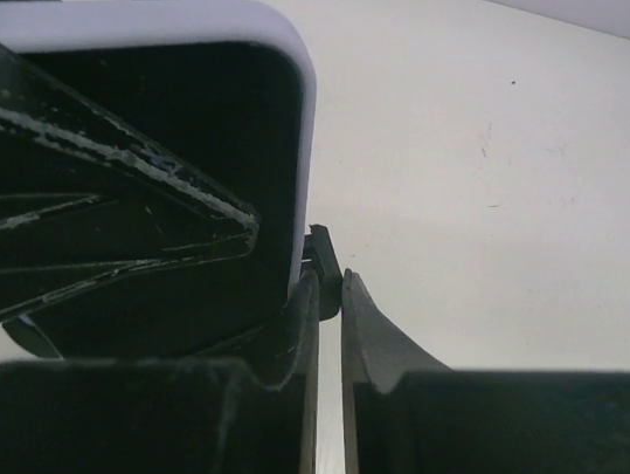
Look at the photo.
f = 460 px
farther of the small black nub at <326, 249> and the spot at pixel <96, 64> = small black nub at <326, 249>
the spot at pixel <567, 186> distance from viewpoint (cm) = 48.0
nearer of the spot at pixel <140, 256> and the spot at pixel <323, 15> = spot at pixel <140, 256>
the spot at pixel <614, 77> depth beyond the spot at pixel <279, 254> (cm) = 44.9
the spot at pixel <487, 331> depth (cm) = 38.3
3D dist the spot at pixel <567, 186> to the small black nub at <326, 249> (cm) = 43.7
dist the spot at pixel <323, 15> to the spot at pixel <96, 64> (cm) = 52.7
